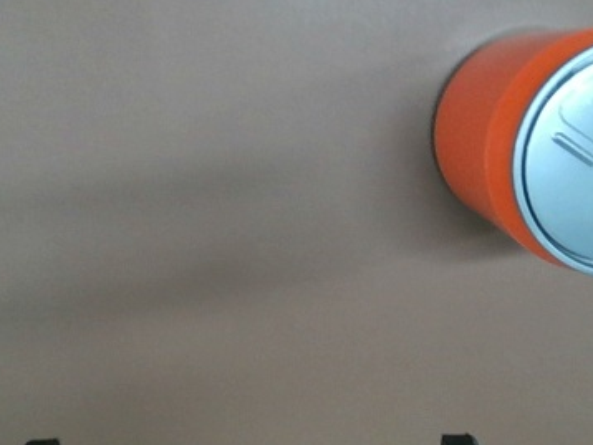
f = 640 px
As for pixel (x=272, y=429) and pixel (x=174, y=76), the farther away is pixel (x=272, y=429).
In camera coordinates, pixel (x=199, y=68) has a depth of 60.3 cm.
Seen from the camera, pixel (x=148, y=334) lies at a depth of 66.9 cm.
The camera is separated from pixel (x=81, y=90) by 60.6 cm.
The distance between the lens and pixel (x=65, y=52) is 59.7 cm.
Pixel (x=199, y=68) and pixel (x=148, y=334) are 27.8 cm apart.
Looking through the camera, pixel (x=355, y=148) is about 62.3 cm away.
